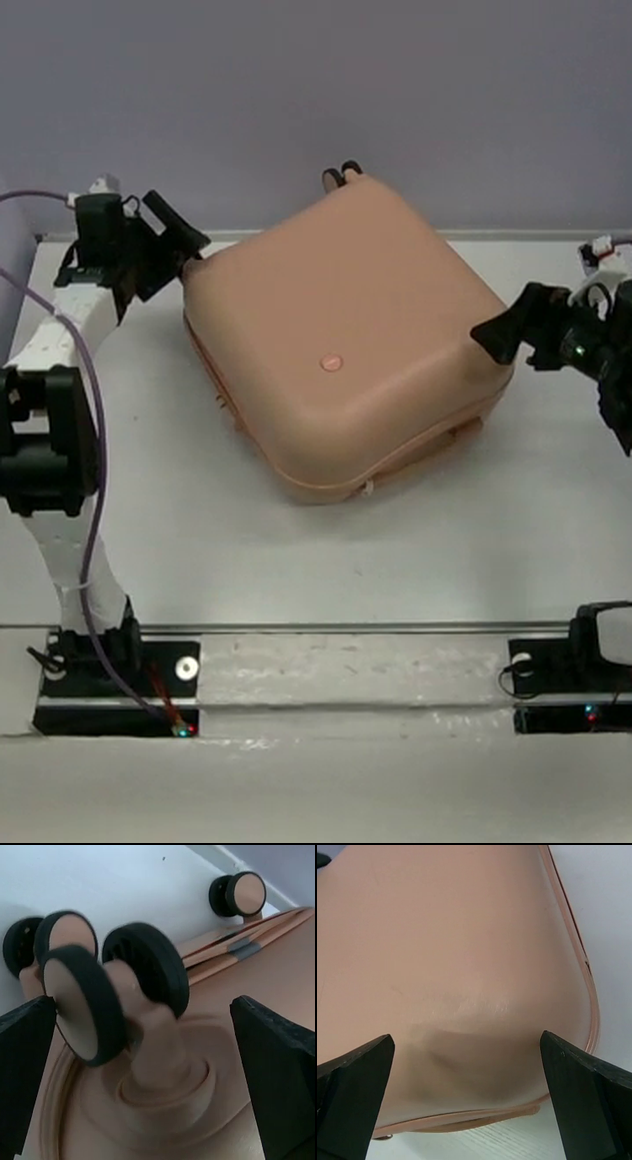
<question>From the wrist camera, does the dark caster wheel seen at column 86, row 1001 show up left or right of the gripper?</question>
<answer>Left.</answer>
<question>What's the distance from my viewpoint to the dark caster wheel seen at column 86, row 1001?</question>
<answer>5.2 inches.</answer>
